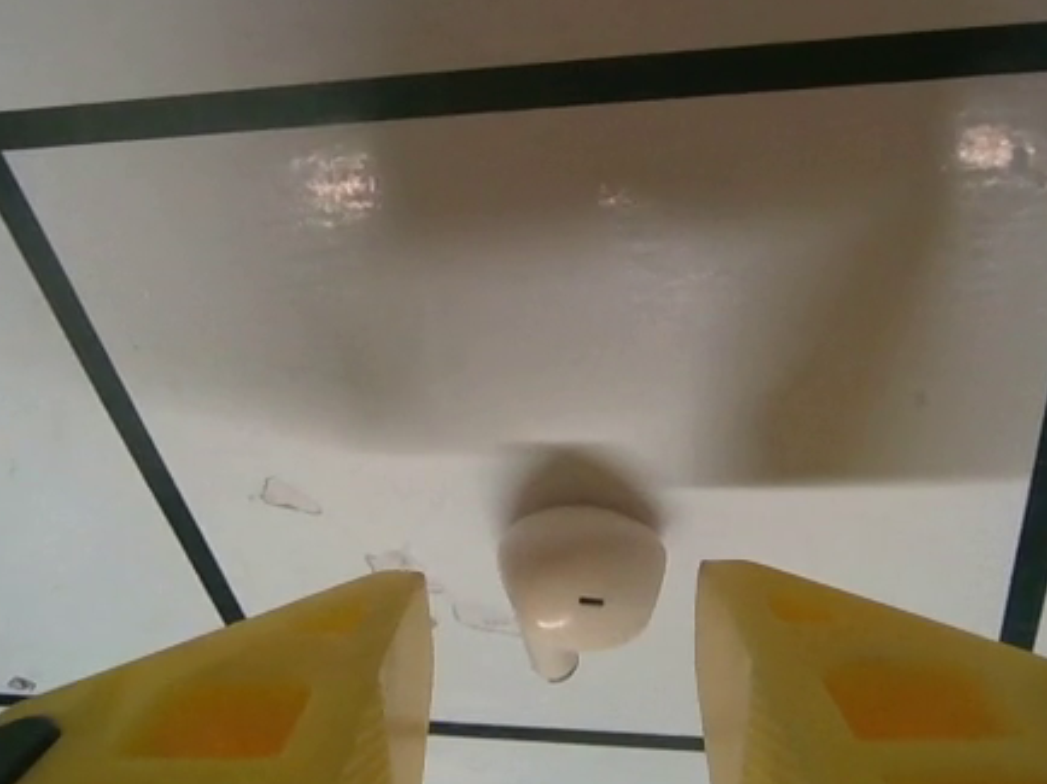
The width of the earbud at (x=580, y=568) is 1.7 cm.
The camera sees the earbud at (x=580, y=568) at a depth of 9.8 cm.
